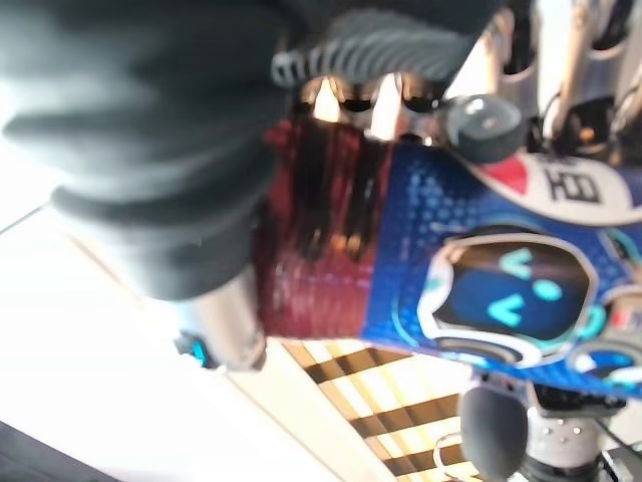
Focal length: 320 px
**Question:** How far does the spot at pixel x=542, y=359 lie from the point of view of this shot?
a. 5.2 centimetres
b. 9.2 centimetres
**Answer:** b.

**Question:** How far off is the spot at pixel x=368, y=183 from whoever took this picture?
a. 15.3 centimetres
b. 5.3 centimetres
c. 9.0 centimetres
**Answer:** c.

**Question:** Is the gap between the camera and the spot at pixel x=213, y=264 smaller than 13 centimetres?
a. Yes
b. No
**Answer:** a.

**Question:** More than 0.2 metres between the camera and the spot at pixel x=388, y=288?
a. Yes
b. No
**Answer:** b.

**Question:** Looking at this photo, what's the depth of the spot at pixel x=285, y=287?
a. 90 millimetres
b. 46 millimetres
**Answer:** a.

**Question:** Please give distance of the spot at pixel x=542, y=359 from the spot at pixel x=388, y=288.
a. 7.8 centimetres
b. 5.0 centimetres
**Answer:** b.

